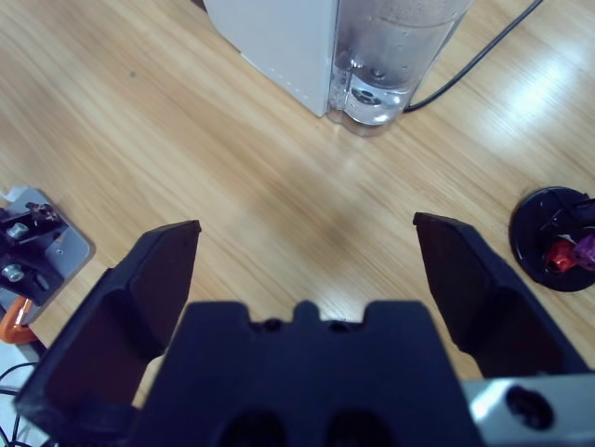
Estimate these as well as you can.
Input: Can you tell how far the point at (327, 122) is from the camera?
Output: Maybe 31.3 cm.
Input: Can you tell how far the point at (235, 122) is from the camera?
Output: Maybe 31.4 cm.
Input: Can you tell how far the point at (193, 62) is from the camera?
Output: Maybe 32.6 cm.
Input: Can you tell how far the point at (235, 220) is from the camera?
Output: Maybe 29.8 cm.
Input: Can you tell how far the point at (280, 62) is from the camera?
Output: Maybe 27.7 cm.
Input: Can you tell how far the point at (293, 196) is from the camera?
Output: Maybe 30.1 cm.
